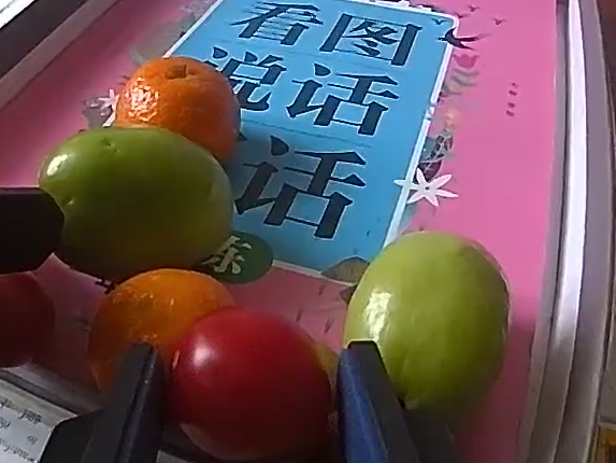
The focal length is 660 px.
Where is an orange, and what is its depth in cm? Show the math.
Position in the image: (183, 96)
Opposite edges: (125, 82), (239, 121)
Apparent size = √((239 - 125)² + (121 - 82)²) = 120 px
True size ≈ 3.9 cm
Distance from the camera = focal length · true size / apparent size = 660 · 3.9 / 120 = 21.4 cm
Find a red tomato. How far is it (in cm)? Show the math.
Position in the image: (248, 388)
Opposite edges: (250, 309), (250, 462)
Apparent size = 462 - 309 = 153 px
True size ≈ 2.7 cm
Distance from the camera = focal length · true size / apparent size = 660 · 2.7 / 153 = 11.6 cm
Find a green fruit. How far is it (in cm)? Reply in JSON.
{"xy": [433, 300], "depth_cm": 13.5}
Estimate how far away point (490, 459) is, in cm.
14.5
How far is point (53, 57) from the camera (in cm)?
28.2
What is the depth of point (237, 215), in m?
0.21
